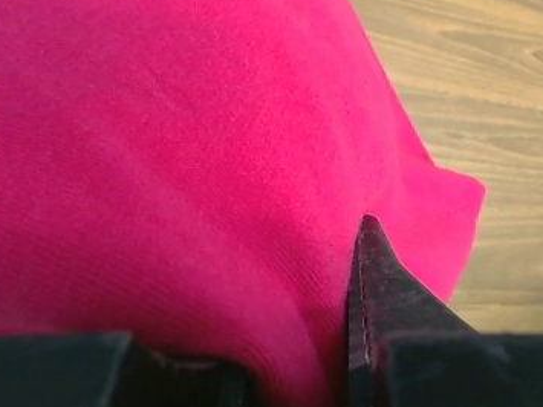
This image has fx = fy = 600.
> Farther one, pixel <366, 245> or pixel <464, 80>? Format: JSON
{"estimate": "pixel <464, 80>"}
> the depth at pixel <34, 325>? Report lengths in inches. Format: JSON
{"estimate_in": 3.4}
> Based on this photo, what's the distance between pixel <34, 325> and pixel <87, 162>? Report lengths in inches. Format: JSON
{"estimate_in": 0.9}
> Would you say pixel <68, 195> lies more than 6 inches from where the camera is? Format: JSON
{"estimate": false}
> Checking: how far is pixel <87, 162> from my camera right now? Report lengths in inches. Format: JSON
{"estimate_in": 3.4}
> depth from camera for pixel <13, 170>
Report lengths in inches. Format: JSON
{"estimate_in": 3.3}
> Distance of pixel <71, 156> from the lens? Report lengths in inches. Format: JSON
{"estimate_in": 3.4}
